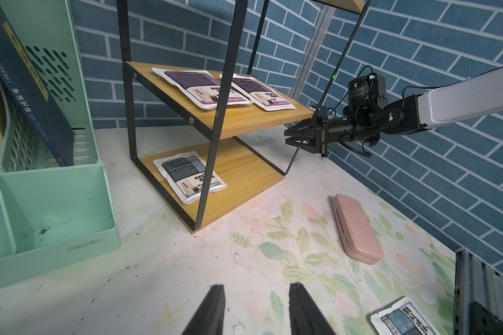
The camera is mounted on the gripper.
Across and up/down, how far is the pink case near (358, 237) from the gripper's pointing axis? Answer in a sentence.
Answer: You'd move 8.1 inches to the right and 7.1 inches down.
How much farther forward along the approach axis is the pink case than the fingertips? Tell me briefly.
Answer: Approx. 8.8 inches.
